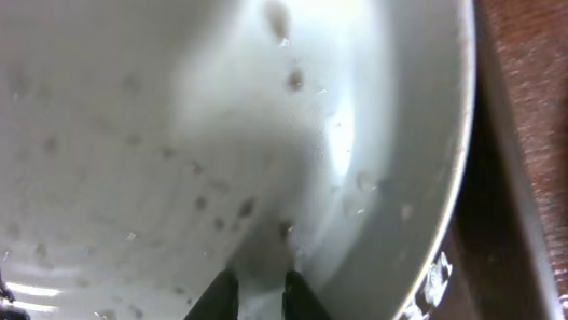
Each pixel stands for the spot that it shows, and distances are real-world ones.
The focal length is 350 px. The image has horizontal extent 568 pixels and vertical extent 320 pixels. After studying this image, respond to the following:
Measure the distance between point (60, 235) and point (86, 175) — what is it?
22 mm

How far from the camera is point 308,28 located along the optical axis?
0.087 meters

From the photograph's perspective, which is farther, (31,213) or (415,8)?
(31,213)

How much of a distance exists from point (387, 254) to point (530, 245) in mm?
34

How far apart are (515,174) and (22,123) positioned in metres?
0.133

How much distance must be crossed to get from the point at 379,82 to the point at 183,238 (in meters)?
0.069

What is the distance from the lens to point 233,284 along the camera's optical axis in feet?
0.295

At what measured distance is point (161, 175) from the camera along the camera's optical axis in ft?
0.320

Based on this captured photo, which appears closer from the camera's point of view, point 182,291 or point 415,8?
point 415,8

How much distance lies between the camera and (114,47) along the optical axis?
91 mm

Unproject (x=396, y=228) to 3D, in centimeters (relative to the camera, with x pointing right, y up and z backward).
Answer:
(2.8, -1.7, -9.0)

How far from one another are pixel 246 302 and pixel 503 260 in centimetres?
6.9

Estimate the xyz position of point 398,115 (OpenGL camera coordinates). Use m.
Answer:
(0.028, 0.011, -0.088)

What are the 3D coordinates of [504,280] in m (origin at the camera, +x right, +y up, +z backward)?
(0.056, -0.031, -0.093)

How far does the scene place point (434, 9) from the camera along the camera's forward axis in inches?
3.14

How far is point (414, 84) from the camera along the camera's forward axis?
85mm

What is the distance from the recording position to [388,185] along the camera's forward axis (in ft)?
0.302

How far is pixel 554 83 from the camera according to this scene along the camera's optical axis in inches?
3.41

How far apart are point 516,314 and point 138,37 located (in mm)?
121

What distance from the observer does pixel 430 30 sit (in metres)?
0.081
